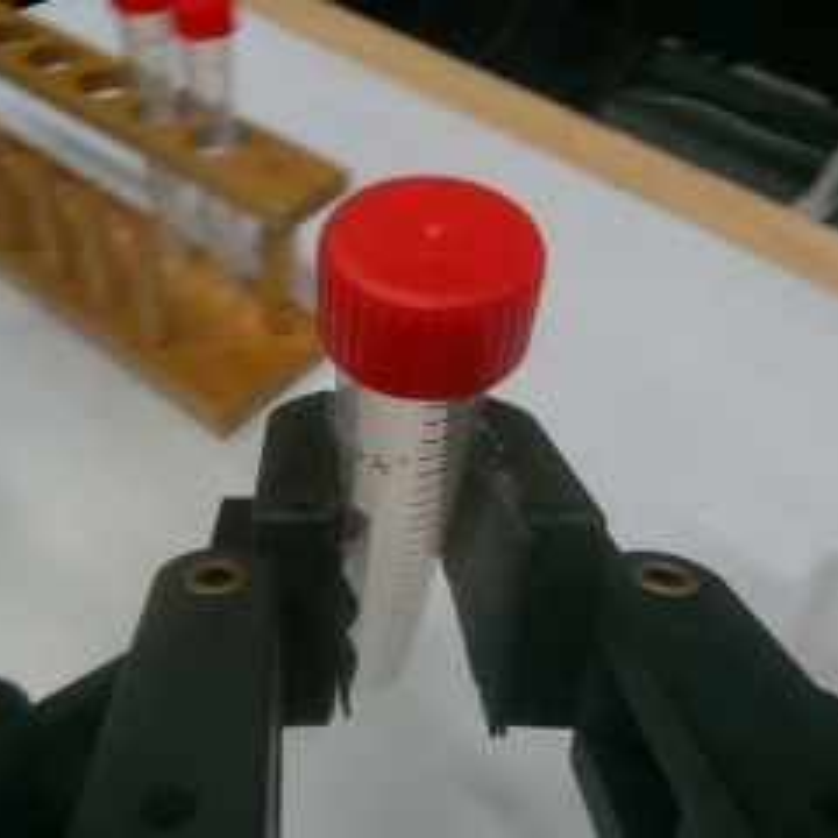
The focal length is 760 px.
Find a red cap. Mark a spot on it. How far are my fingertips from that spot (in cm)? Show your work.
Where the fingertips would meet: at (379, 462), depth ≈ 11.2 cm
Red cap: at (431, 260), depth ≈ 5.9 cm
Forward = object depth - fingertip depth = 5.9 - 11.2 = -5.3 cm
Right of the fingertips ≈ 0.0 cm
Down from the fingertips ≈ -1.9 cm
Total distance = √(forward² + right² + down²) = √((-5.3)² + 0.0² + (-1.9)²) = 5.6 cm
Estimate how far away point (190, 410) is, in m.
0.29
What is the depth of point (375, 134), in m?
0.44
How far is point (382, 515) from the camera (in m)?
0.08
